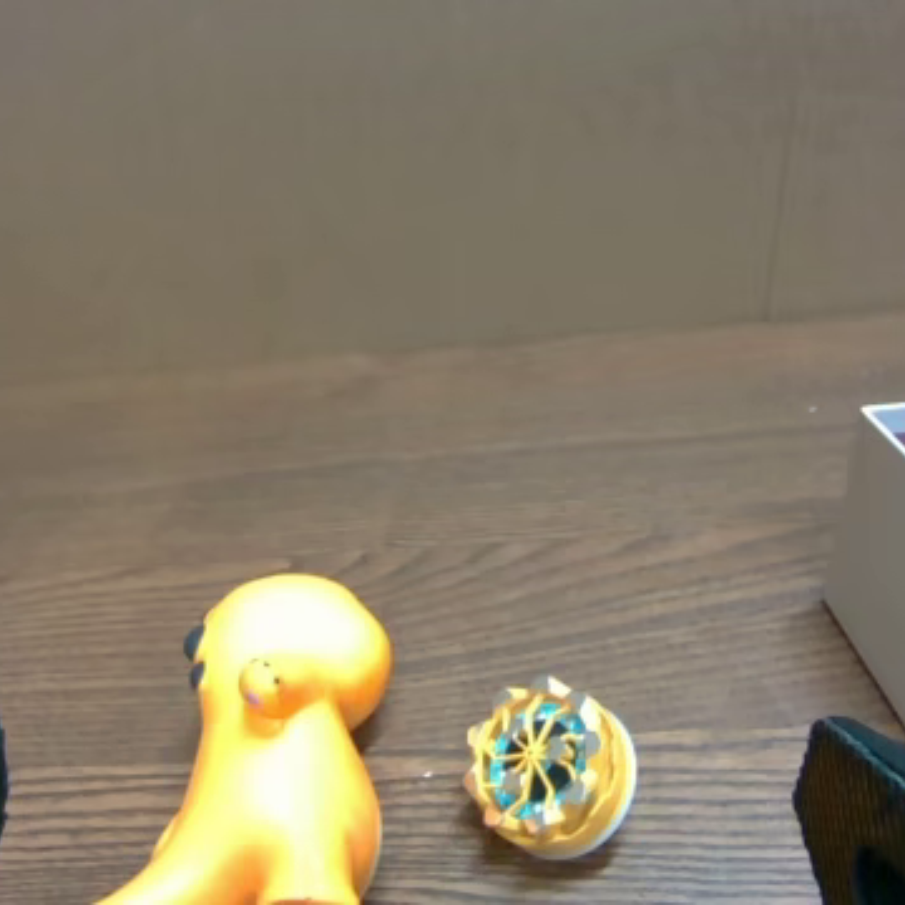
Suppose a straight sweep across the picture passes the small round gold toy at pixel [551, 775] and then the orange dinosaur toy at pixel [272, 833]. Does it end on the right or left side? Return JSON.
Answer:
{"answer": "left"}
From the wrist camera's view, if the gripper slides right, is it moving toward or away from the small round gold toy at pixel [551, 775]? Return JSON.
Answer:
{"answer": "toward"}
